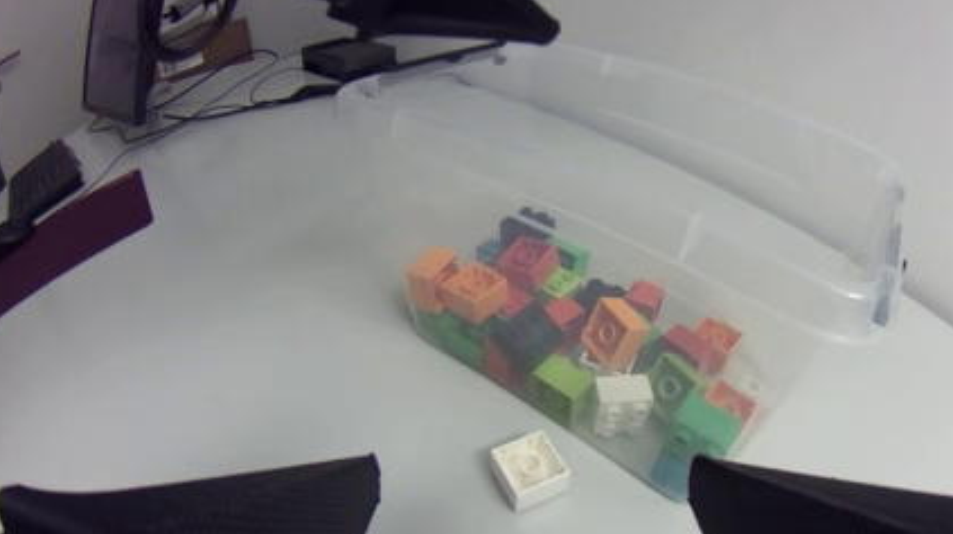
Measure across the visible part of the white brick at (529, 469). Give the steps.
Physical span ≈ 3.8 cm
Edge pixels: (514, 438), (545, 501)
Apparent span = sqrt((545 - 514)^2 + (501 - 438)^2) = 70 px
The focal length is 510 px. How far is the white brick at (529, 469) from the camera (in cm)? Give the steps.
Distance from the camera = focal length * physical span / apparent span = 510 * 3.8 / 70 = 27.7 cm
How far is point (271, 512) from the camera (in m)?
0.06
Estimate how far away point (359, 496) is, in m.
0.09
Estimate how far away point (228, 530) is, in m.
0.05
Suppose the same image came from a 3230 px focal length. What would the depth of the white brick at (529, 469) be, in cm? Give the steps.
Distance from the camera = focal length * physical span / apparent span = 3230 * 3.8 / 70 = 175.3 cm
